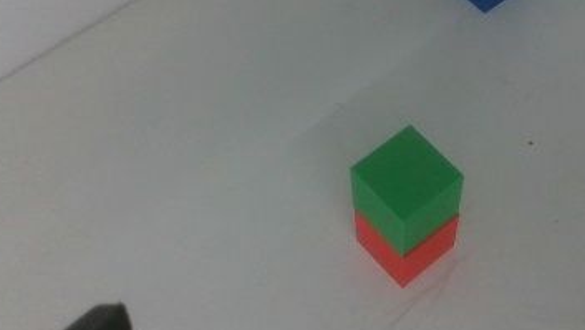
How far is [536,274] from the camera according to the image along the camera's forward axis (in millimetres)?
512

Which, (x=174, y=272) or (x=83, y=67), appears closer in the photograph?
(x=174, y=272)

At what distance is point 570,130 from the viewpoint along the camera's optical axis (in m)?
0.571

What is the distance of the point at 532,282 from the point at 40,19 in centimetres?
45.2

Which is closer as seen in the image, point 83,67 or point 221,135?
point 221,135

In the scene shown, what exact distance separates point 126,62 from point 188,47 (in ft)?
0.182

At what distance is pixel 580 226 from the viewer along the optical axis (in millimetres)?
526

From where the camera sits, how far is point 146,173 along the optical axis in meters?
0.611

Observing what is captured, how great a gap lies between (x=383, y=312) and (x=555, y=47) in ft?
0.909

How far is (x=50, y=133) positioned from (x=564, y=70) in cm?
43.0

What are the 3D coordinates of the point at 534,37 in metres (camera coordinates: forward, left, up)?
(0.628, -0.207, 0.109)

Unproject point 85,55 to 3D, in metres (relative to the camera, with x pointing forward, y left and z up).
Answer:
(0.693, 0.185, 0.098)

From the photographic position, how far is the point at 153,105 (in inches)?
25.58

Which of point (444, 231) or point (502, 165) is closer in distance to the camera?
point (444, 231)

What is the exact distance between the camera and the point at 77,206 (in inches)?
23.75

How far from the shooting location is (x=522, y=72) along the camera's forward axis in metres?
0.610

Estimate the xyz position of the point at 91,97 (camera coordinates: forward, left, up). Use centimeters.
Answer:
(66.5, 17.2, 5.9)

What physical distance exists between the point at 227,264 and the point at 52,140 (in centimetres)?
19.9

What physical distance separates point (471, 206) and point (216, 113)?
0.227 metres

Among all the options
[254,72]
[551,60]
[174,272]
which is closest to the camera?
[174,272]

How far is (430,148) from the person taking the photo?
439 mm

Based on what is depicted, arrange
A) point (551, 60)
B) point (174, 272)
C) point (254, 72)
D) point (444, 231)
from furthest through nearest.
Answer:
point (254, 72)
point (551, 60)
point (174, 272)
point (444, 231)

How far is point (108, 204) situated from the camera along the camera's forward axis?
60.0cm
